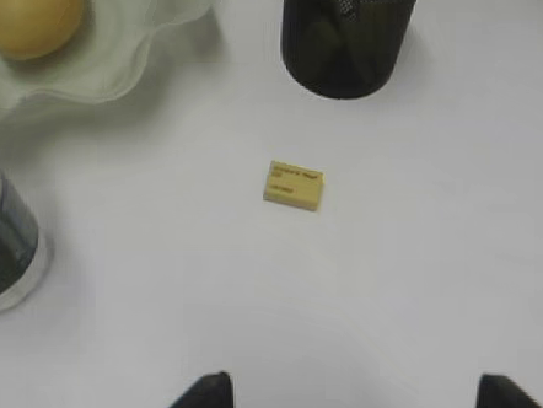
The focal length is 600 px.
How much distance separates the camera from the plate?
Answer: 33.8 centimetres
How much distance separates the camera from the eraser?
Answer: 34.3 centimetres
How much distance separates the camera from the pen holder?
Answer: 33.9 centimetres
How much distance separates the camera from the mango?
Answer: 32.6 centimetres
